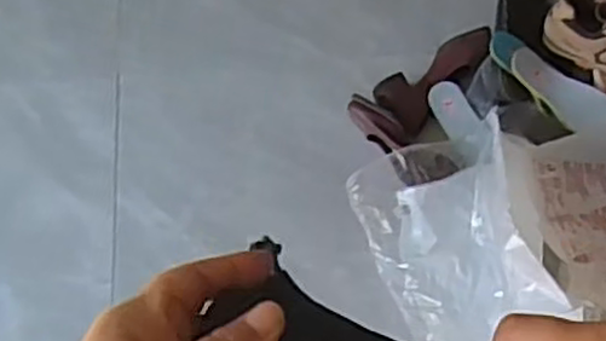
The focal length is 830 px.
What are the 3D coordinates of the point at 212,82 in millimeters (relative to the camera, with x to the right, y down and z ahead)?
(-155, -154, 1475)

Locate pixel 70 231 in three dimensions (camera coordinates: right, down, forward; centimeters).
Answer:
(-36.7, 9.8, 136.9)

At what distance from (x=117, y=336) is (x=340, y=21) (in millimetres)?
1246

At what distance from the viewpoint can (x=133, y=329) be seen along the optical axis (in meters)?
0.309

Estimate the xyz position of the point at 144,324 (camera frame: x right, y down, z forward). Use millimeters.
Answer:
(-57, 57, 312)

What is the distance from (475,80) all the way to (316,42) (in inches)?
11.69

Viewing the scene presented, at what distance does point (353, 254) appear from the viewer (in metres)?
1.294

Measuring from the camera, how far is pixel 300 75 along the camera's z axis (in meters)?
1.455

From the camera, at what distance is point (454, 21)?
1.455 meters

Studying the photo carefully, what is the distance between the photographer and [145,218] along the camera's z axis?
1.371 metres

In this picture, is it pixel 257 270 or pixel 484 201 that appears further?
pixel 484 201

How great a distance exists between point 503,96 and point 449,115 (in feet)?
0.318

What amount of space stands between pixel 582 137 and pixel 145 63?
2.509 ft

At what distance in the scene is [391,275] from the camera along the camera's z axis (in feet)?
4.106

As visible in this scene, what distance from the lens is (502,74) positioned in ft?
4.421

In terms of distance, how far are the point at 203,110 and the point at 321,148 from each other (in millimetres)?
223

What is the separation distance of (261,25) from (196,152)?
0.272 meters

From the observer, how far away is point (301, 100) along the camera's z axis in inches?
56.36

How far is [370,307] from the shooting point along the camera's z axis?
125.8 centimetres
